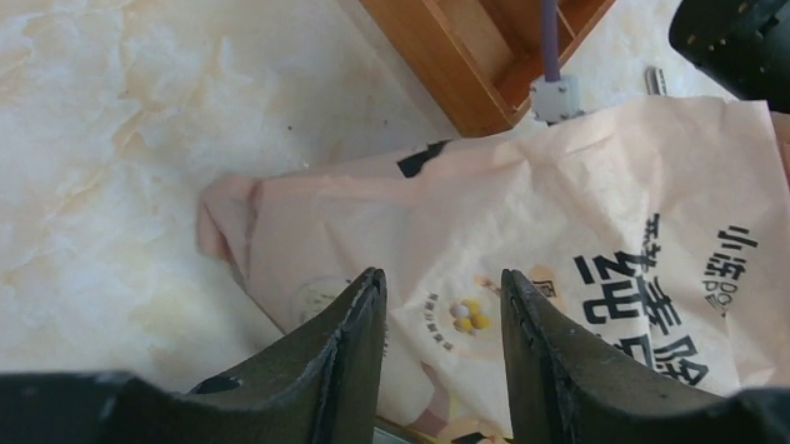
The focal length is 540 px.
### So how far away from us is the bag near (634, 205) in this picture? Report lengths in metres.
Maybe 0.176 m.

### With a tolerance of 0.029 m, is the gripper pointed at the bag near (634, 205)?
no

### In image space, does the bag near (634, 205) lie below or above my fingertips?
In the image, the bag near (634, 205) is above the fingertips.

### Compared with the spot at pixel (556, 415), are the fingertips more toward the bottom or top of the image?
The fingertips are closer to the top edge than the spot at pixel (556, 415).

